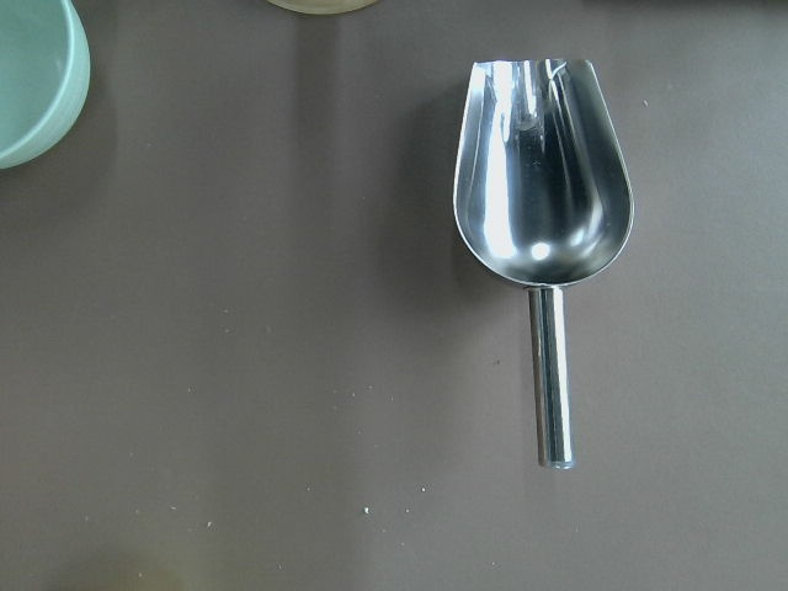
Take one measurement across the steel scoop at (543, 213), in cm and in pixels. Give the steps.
Physical size ≈ 23.2 cm
Edges: (543, 59), (543, 466)
Size in the image = 466 − 59 = 407 px
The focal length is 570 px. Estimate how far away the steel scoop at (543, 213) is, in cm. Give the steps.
Depth = focal length × physical size ÷ size in the image = 570 × 23.2 ÷ 407 = 32.5 cm
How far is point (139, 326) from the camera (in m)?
0.355
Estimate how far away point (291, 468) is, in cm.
35.0
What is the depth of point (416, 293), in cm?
35.1
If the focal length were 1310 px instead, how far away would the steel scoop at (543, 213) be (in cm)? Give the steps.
Depth = focal length × physical size ÷ size in the image = 1310 × 23.2 ÷ 407 = 74.7 cm
